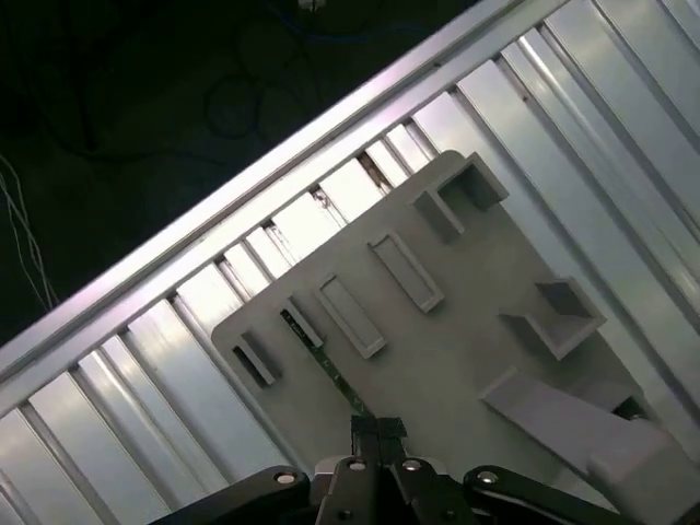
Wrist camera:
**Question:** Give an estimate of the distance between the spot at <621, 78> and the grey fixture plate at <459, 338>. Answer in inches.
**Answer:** About 8.6 in

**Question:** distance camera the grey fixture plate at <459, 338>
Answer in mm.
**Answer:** About 286 mm

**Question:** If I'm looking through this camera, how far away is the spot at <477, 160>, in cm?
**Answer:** About 25.2 cm

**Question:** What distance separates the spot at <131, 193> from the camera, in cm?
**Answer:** About 109.9 cm

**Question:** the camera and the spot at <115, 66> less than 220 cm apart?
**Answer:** Yes

